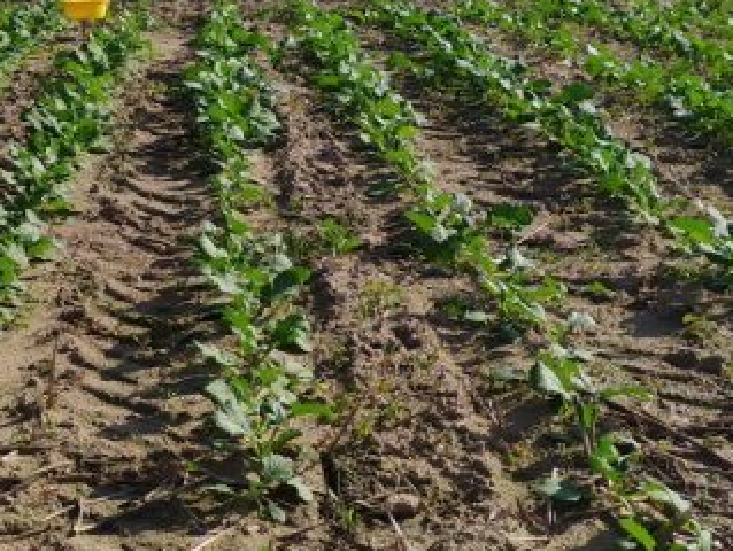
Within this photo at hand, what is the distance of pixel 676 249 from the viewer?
18.0 ft

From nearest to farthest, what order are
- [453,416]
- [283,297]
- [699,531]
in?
[699,531]
[453,416]
[283,297]

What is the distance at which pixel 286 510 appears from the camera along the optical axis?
3.33 metres

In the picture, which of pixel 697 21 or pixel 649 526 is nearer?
pixel 649 526

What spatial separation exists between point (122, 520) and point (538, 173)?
14.9ft

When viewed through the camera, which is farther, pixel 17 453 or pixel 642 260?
pixel 642 260

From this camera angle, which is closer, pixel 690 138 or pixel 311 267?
pixel 311 267

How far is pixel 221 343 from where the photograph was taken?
14.3ft

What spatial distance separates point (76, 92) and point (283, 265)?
364cm

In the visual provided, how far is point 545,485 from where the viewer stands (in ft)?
11.3

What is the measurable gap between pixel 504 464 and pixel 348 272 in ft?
5.79

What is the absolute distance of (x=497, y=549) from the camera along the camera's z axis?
3158mm

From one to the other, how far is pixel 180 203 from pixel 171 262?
1.02 metres

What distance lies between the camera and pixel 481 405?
400 centimetres

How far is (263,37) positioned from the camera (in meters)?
10.1

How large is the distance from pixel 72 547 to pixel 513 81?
246 inches

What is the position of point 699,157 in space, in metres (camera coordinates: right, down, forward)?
(2.27, -0.82, 7.46)

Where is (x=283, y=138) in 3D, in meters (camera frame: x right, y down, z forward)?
(-0.61, -1.01, 7.59)

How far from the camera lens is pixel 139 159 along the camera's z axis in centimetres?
704

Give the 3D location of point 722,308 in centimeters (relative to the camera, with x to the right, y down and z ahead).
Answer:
(161, 15, 497)

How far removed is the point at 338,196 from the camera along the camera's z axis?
6.42 m

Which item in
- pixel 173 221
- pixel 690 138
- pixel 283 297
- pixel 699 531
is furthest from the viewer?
pixel 690 138

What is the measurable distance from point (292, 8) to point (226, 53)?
363cm
